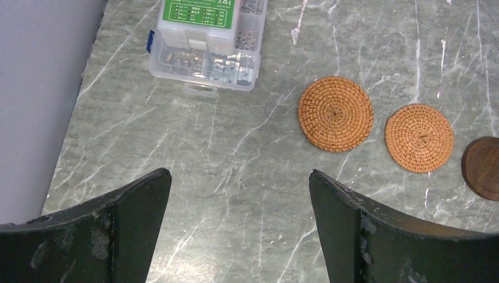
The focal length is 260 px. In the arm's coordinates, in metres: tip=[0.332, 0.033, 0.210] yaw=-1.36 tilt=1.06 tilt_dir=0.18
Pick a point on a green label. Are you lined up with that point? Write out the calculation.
Green label: pixel (198, 13)
Where the gripper would land if it went straight down: (234, 180)
Gap right in the picture: about -0.045 m
Gap up in the picture: about 0.178 m
Picture right, in the arm's axes = (cos(yaw), sin(yaw)) = (cos(-1.36), sin(-1.36)) = (0.209, -0.978)
Picture up, in the arm's axes = (-sin(yaw), cos(yaw)) = (0.978, 0.209)
Move = gap right * picture right + gap up * picture up = -0.045 * (0.209, -0.978) + 0.178 * (0.978, 0.209) = (0.165, 0.081) m
Target = tip + move = (0.332, 0.033) + (0.165, 0.081) = (0.497, 0.114) m
Length of the move = sqrt(0.165^2 + 0.081^2) = 0.184 m
Lined up (within 0.02 m)? 0.184 >= 0.02, so no
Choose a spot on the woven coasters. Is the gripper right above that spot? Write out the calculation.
Woven coasters: pixel (335, 114)
Where the gripper would land if it went straight down: (234, 180)
Gap right in the picture: about 0.139 m
Gap up in the picture: about 0.094 m
Picture right, in the arm's axes = (cos(yaw), sin(yaw)) = (cos(-1.36), sin(-1.36)) = (0.209, -0.978)
Picture up, in the arm's axes = (-sin(yaw), cos(yaw)) = (0.978, 0.209)
Move = gap right * picture right + gap up * picture up = 0.139 * (0.209, -0.978) + 0.094 * (0.978, 0.209) = (0.121, -0.116) m
Target = tip + move = (0.332, 0.033) + (0.121, -0.116) = (0.453, -0.083) m
Length of the move = sqrt(0.121^2 + (-0.116)^2) = 0.168 m
Lined up (within 0.02 m)? 0.168 >= 0.02, so no
